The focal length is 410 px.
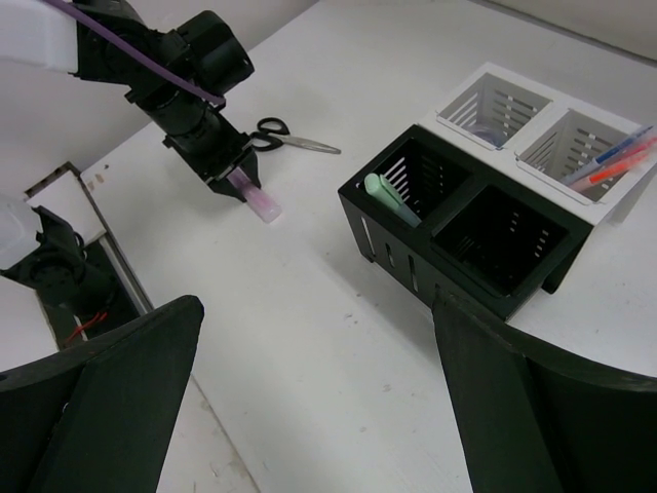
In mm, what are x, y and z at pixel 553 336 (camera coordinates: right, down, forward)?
(220, 86, 397)

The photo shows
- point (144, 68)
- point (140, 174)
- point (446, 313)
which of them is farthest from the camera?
point (140, 174)

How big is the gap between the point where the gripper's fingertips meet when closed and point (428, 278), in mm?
226

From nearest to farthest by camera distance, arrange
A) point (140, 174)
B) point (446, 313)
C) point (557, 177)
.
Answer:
point (446, 313) < point (557, 177) < point (140, 174)

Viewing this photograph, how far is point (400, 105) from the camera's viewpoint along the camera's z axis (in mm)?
600

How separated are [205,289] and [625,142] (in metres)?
0.473

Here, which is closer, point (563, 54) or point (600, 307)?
point (600, 307)

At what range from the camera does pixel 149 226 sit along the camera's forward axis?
0.608 meters

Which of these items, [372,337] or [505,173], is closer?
[505,173]

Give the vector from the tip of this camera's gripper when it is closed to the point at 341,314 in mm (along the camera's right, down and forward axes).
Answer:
(18, 55, 314)

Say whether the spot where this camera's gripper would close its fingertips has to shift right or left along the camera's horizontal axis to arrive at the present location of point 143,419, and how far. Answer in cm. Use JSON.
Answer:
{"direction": "left", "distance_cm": 4.3}

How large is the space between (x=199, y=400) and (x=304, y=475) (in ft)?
0.479

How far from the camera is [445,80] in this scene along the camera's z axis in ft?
1.979

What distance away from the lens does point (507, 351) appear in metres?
0.088

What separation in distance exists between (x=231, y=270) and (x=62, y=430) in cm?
46.4

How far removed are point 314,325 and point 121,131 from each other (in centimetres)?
56.7

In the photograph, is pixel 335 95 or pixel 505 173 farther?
pixel 335 95

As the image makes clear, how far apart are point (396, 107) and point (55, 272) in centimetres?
49.4

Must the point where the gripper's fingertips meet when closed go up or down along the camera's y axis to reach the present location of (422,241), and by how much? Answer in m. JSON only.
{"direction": "up", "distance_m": 0.025}

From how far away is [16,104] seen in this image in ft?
2.079

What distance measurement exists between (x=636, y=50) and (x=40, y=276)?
31.88 inches

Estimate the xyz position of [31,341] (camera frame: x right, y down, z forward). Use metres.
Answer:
(-0.412, 0.127, 0.553)

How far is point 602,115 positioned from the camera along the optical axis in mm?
353

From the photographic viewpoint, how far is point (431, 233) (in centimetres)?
33.7

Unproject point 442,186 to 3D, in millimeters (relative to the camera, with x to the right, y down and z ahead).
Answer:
(114, -64, 412)

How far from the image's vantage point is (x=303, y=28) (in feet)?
2.493

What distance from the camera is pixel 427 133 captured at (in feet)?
1.290
